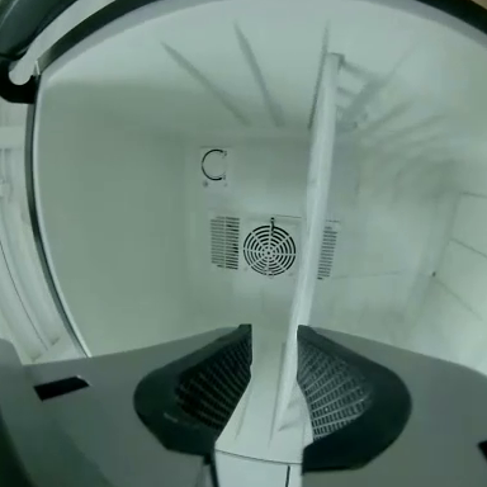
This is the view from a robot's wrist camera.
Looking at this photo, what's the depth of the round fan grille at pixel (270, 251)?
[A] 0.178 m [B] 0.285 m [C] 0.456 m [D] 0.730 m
[B]
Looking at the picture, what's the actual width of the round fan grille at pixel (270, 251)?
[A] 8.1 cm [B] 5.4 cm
[A]
